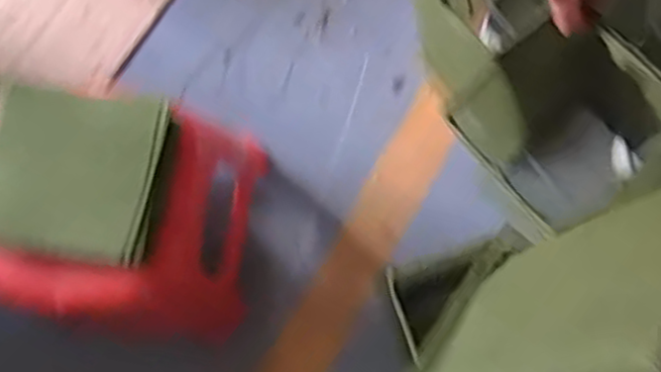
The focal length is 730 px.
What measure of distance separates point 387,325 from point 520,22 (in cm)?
49.4

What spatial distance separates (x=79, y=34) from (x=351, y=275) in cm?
57.2

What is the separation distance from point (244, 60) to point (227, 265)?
0.335 meters

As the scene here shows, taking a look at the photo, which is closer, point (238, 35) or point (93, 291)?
point (93, 291)

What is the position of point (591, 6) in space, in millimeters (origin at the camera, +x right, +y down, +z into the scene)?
(202, -139, 543)

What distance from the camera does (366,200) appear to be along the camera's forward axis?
3.753ft

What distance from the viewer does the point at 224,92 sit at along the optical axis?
3.797ft

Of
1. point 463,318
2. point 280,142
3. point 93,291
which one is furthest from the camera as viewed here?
point 280,142

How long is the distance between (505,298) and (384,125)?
69.3 cm

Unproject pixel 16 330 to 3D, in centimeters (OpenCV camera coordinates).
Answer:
(-46.7, 22.0, 115.9)

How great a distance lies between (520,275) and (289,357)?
0.709m

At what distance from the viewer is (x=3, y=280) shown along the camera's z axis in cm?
83.8

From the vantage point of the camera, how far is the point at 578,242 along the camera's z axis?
42.9 cm

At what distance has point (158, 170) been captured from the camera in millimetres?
830

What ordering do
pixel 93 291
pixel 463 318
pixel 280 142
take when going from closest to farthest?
1. pixel 463 318
2. pixel 93 291
3. pixel 280 142

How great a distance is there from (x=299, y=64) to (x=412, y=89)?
0.183 metres

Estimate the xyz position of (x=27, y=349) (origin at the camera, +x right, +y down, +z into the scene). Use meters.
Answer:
(-0.451, 0.249, 1.159)

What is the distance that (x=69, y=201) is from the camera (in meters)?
0.843

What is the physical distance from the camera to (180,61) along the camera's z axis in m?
1.176

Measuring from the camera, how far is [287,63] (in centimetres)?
116.9

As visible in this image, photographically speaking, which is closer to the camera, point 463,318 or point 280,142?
point 463,318

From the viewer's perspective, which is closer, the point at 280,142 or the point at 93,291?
the point at 93,291

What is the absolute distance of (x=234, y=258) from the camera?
1.060m
